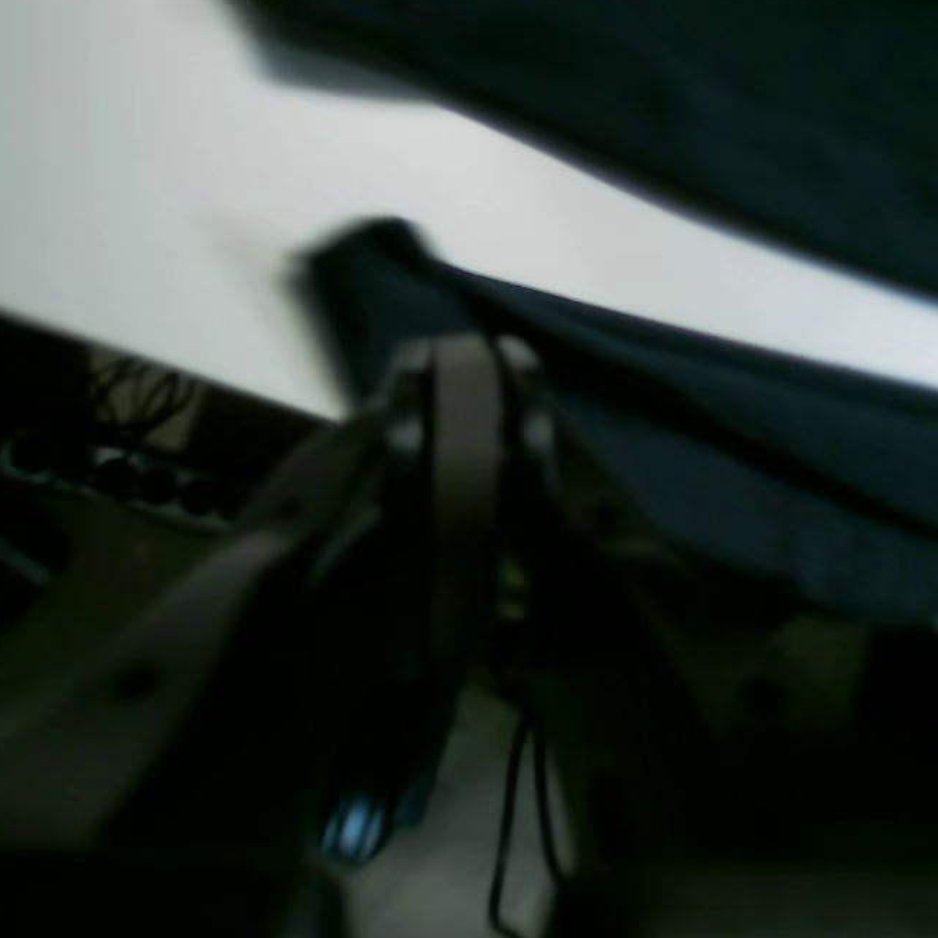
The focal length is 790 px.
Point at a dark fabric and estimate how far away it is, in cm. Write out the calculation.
Location: (870, 491)
Endpoints: (791, 589), (857, 374)
Size in pixels = √((857 − 791)² + (589 − 374)²) = 225 px
Real size ≈ 6.1 cm
Depth = focal length × real size ÷ size in pixels = 790 × 6.1 ÷ 225 = 21.4 cm
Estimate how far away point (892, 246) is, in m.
0.205
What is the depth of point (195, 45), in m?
0.158
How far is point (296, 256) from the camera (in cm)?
16.8
